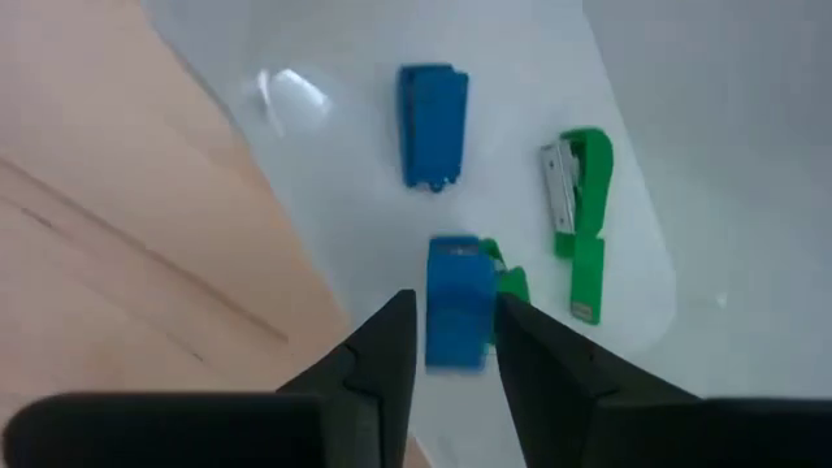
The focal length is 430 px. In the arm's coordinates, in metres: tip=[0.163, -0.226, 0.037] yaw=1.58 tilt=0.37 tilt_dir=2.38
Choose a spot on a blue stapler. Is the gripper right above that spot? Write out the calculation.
Blue stapler: pixel (432, 83)
Spot straight below the gripper: (457, 306)
Error right in the image: about 0.002 m
Error up in the image: about 0.062 m
Image right, in the arm's axes = (cos(yaw), sin(yaw)) = (cos(1.58), sin(1.58)) = (-0.009, 1.000)
Image up, in the arm's axes = (-sin(yaw), cos(yaw)) = (-1.000, -0.009)
Move = error right * image right + error up * image up = 0.002 * (-0.009, 1.000) + 0.062 * (-1.000, -0.009) = (-0.062, 0.001) m
New position = tip + move = (0.163, -0.226) + (-0.062, 0.001) = (0.101, -0.225) m
Distance to move = sqrt((-0.062)^2 + 0.001^2) = 0.062 m
Lined up (within 0.02 m)? 0.062 >= 0.02, so no
